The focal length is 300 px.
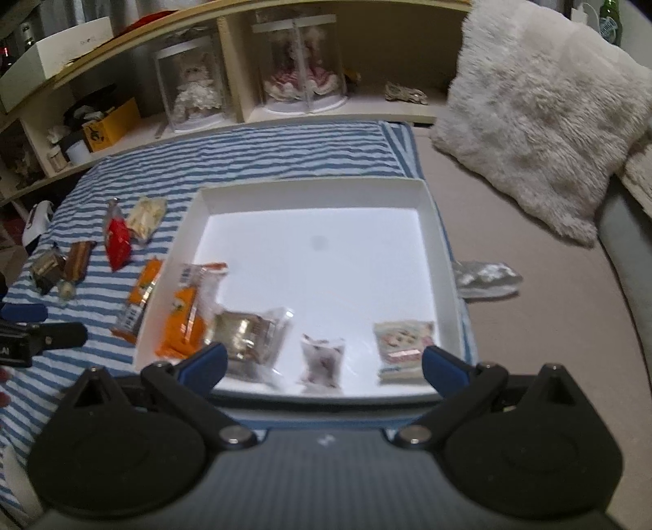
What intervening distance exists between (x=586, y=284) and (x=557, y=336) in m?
0.13

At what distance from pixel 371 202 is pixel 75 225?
553 mm

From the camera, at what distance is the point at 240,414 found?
0.27 meters

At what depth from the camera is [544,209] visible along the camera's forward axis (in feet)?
1.25

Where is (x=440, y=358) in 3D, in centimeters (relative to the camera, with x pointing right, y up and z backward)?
(4.5, -3.2, -11.1)

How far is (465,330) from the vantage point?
31.0cm

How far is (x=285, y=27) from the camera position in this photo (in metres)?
0.43

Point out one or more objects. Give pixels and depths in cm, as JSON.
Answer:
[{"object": "silver wrapper", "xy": [484, 277], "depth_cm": 34.4}]

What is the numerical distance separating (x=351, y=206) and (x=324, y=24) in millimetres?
415

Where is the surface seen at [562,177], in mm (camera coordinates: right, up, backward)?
(357, 151, -335)

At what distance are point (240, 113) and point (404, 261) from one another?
1.559 feet

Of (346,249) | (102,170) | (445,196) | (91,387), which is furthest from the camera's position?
(102,170)

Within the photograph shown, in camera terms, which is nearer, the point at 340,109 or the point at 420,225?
the point at 420,225

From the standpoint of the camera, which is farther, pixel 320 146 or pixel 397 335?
pixel 320 146

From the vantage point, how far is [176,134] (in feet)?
1.95

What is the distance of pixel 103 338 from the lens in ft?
1.04

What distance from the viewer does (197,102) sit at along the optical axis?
557 mm

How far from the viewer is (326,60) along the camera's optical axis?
52.9 cm
